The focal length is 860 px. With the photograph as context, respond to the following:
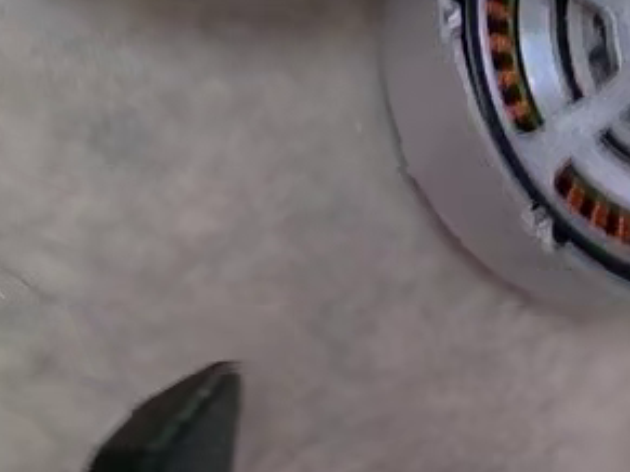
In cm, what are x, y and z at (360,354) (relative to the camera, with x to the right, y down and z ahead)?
(0.8, 2.0, 14.2)

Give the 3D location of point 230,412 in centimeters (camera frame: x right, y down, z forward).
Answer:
(-0.9, 2.0, 9.9)

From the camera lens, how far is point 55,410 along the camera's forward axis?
4.91 inches

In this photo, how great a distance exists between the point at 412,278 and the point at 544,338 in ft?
0.096

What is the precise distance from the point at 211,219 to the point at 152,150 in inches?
0.53

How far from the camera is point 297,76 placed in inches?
5.70

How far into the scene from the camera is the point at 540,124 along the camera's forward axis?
5.26 inches

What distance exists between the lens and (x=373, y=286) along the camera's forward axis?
14.5 cm

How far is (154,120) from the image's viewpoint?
13.5 cm

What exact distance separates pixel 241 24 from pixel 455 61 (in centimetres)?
3.6

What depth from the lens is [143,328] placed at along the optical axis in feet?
0.428

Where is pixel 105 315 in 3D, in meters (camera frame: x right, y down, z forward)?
(-0.030, 0.012, 0.129)

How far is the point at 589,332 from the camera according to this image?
0.522 ft

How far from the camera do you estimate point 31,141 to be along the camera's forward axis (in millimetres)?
129

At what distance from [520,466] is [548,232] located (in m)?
0.046

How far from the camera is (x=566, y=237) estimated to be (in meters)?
0.132

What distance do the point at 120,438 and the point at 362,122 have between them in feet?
0.257
